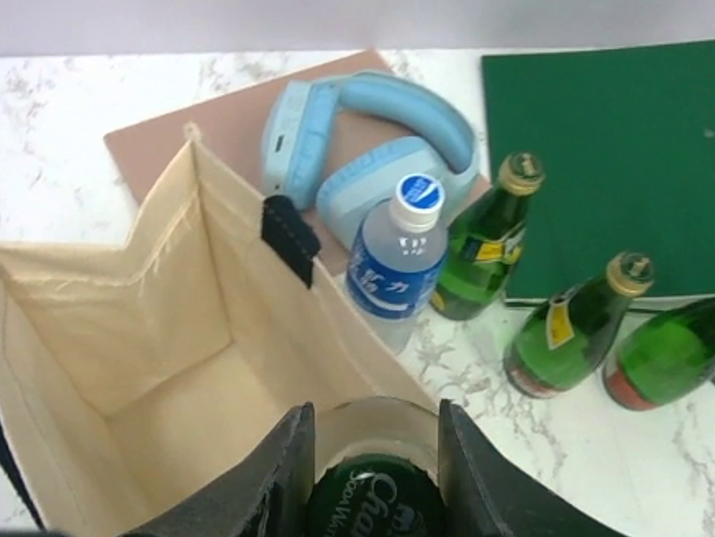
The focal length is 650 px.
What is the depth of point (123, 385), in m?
0.44
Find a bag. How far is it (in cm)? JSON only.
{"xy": [143, 358], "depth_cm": 41.7}
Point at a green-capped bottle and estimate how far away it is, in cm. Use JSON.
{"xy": [563, 342], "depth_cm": 47.9}
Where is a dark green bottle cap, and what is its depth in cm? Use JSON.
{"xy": [377, 529], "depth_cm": 11.5}
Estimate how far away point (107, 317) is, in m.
0.35
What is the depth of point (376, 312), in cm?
47.1
